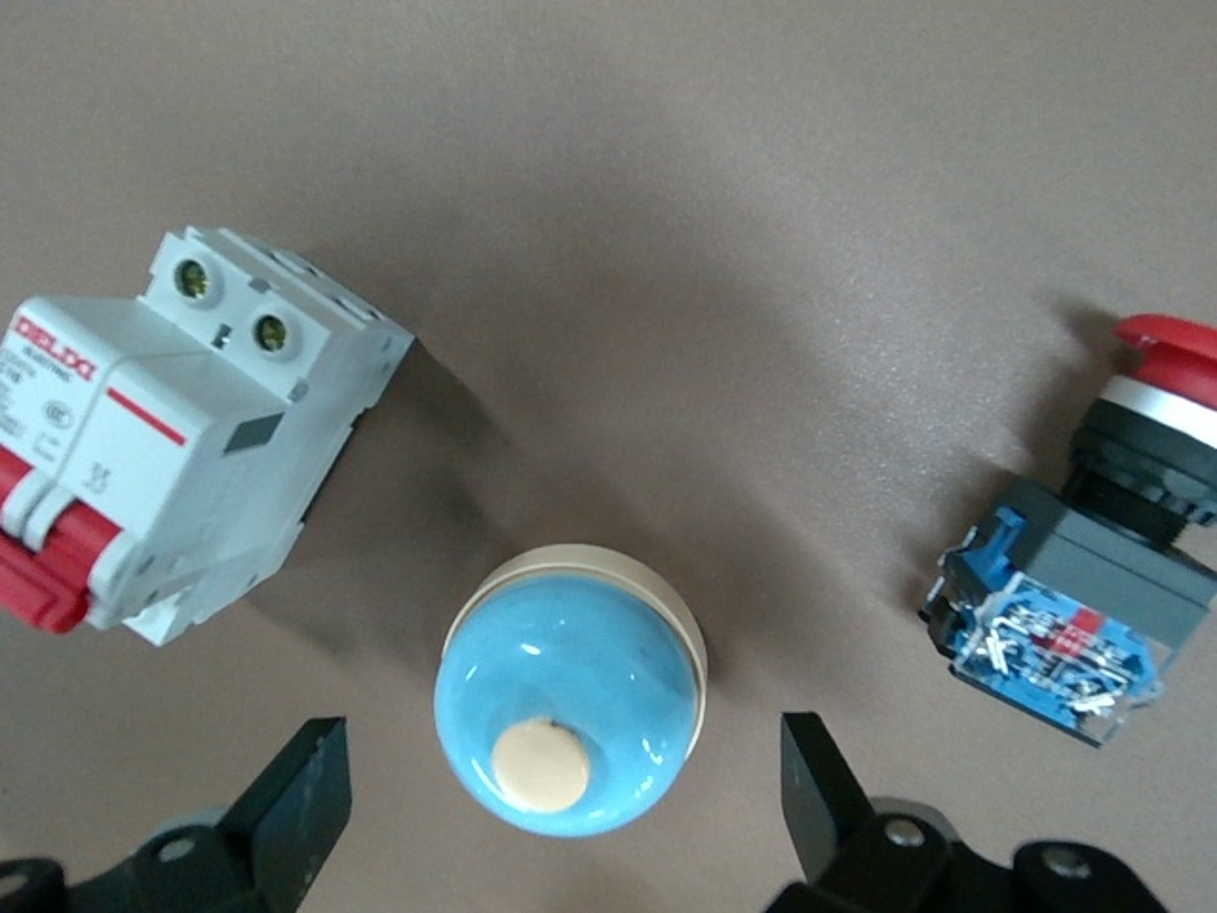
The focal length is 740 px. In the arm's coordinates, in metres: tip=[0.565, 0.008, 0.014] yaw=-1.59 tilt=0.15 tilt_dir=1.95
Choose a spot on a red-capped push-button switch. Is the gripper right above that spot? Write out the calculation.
Red-capped push-button switch: at (1096, 569)
Going straight down, the gripper lands at: (564, 727)
Gap right in the picture ≈ 0.102 m
Gap up in the picture ≈ 0.043 m
Picture right, in the arm's axes = (cos(yaw), sin(yaw)) = (cos(-1.59), sin(-1.59)) = (-0.019, -1.000)
Picture up, in the arm's axes = (-sin(yaw), cos(yaw)) = (1.000, -0.019)
Move = gap right × picture right + gap up × picture up = 0.102 × (-0.019, -1.000) + 0.043 × (1.000, -0.019) = (0.041, -0.103) m
Target = tip + move = (0.565, 0.008) + (0.041, -0.103) = (0.606, -0.095) m
Length of the move = √(0.041² + (-0.103)²) = 0.111 m
Lined up (within 0.02 m)? 0.111 ≥ 0.02, so no
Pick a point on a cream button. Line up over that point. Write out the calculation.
Cream button: at (540, 765)
Going straight down, the gripper lands at: (564, 727)
Gap right in the picture ≈ -0.001 m
Gap up in the picture ≈ 0.002 m
Picture right, in the arm's axes = (cos(yaw), sin(yaw)) = (cos(-1.59), sin(-1.59)) = (-0.019, -1.000)
Picture up, in the arm's axes = (-sin(yaw), cos(yaw)) = (1.000, -0.019)
Move = gap right × picture right + gap up × picture up = -0.001 × (-0.019, -1.000) + 0.002 × (1.000, -0.019) = (0.002, 0.001) m
Target = tip + move = (0.565, 0.008) + (0.002, 0.001) = (0.567, 0.009) m
Length of the move = √(0.002² + 0.001²) = 0.002 m
Lined up before the move (within 0.02 m)? 0.002 < 0.02, so yes
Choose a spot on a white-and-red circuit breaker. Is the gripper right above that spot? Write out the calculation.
White-and-red circuit breaker: at (160, 457)
Going straight down, the gripper lands at: (564, 727)
Gap right in the picture ≈ -0.054 m
Gap up in the picture ≈ 0.068 m
Picture right, in the arm's axes = (cos(yaw), sin(yaw)) = (cos(-1.59), sin(-1.59)) = (-0.019, -1.000)
Picture up, in the arm's axes = (-sin(yaw), cos(yaw)) = (1.000, -0.019)
Move = gap right × picture right + gap up × picture up = -0.054 × (-0.019, -1.000) + 0.068 × (1.000, -0.019) = (0.069, 0.053) m
Target = tip + move = (0.565, 0.008) + (0.069, 0.053) = (0.634, 0.061) m
Length of the move = √(0.069² + 0.053²) = 0.087 m
Lined up (within 0.02 m)? 0.087 ≥ 0.02, so no
